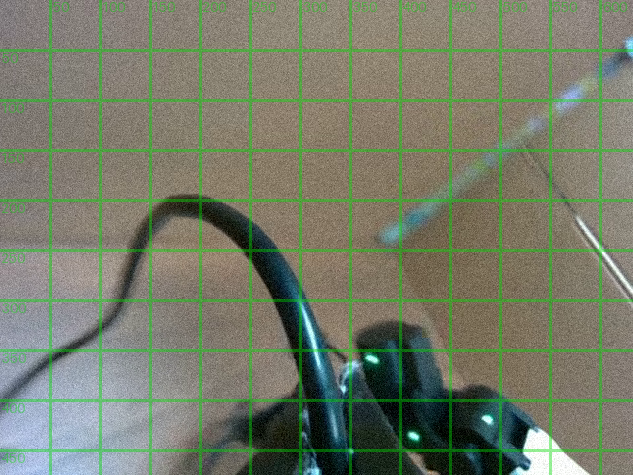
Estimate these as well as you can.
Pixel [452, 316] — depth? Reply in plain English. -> Pixel [452, 316] sits about 110.0 centimetres away.
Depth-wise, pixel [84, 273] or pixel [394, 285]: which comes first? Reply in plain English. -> Closer: pixel [84, 273]
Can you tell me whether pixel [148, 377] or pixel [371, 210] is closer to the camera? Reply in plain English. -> Pixel [148, 377] is in front.
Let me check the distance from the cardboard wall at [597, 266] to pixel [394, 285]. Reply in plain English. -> Around 47.2 centimetres.
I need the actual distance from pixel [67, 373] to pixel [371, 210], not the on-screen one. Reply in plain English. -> ~67.8 centimetres
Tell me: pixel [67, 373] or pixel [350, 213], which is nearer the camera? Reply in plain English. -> Pixel [67, 373] is the nearer one.
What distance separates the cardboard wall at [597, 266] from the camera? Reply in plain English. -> Roughly 86.7 centimetres.
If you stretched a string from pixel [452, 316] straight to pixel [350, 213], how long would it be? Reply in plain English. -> Approximately 40.0 centimetres.
